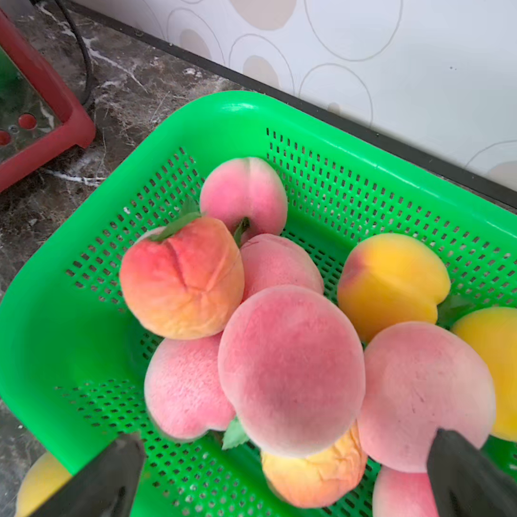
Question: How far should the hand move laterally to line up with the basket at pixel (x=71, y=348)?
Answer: 16.3 cm to the left

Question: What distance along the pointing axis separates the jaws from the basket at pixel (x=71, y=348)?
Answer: Around 12.4 cm

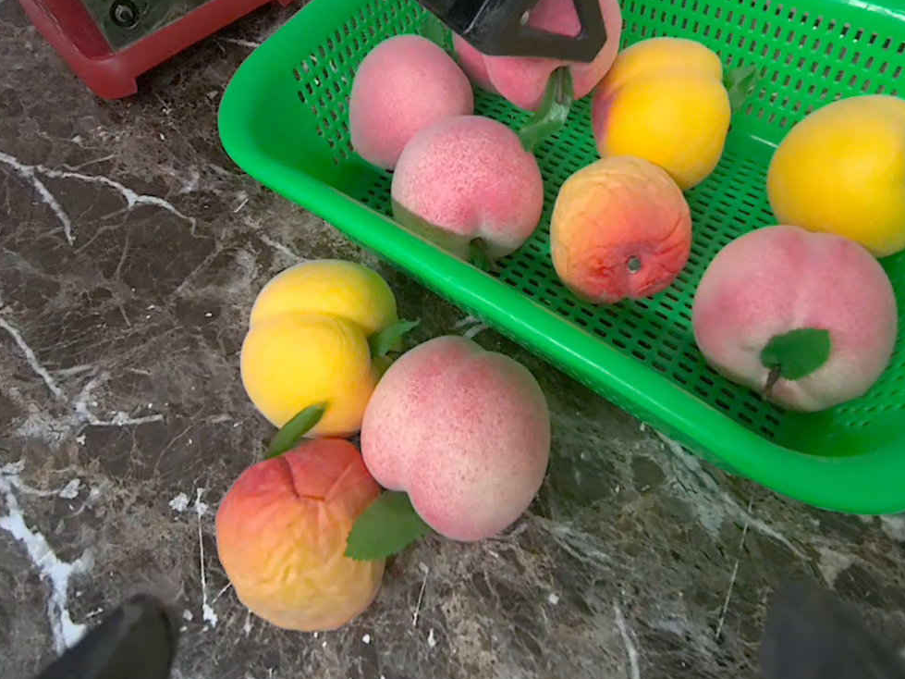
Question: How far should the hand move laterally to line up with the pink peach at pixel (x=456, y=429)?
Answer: 0.9 cm to the left

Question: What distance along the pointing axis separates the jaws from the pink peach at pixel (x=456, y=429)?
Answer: Around 13.2 cm

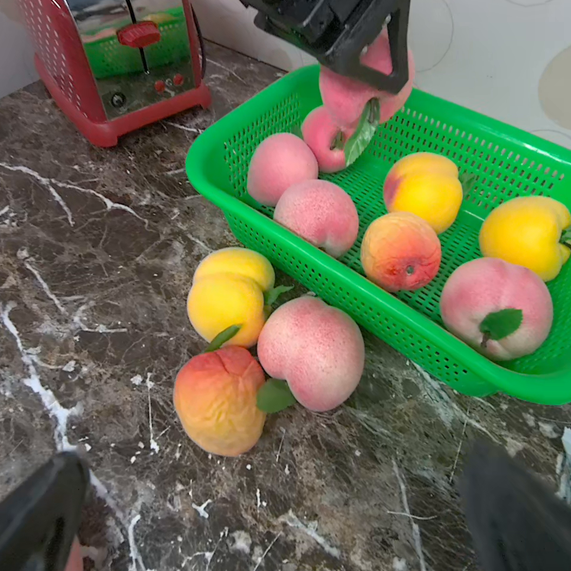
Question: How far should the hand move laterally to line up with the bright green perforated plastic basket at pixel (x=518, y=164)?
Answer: 24.6 cm to the right

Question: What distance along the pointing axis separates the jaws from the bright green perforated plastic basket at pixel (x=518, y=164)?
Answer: Around 34.2 cm

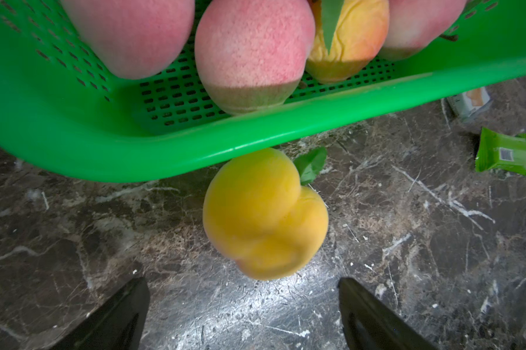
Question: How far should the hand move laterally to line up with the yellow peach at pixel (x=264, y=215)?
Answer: 1.2 cm to the right

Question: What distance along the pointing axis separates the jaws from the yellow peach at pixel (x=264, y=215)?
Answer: Around 2.3 cm

